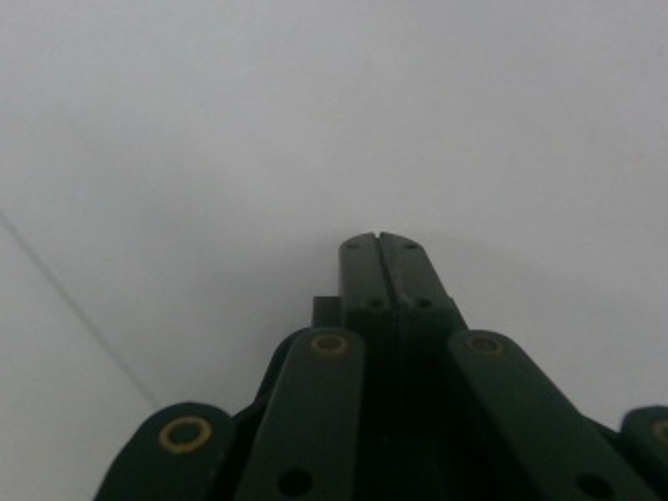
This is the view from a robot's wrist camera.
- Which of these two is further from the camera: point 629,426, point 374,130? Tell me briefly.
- Of point 629,426 and point 374,130, the camera is farther from point 374,130.
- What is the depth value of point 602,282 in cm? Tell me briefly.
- Point 602,282 has a depth from the camera of 10.8 centimeters.
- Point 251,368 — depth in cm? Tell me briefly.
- The distance from the camera to point 251,368 is 11.4 centimeters.
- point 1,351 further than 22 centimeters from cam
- no
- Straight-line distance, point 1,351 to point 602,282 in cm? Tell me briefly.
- Point 1,351 and point 602,282 are 15.5 centimeters apart.
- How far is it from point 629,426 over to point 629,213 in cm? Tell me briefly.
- Measured in 3D, the distance from point 629,426 to point 629,213 is 7.1 centimeters.
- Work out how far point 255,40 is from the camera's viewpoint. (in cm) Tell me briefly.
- Along the camera's viewing axis, point 255,40 is 12.5 centimeters out.
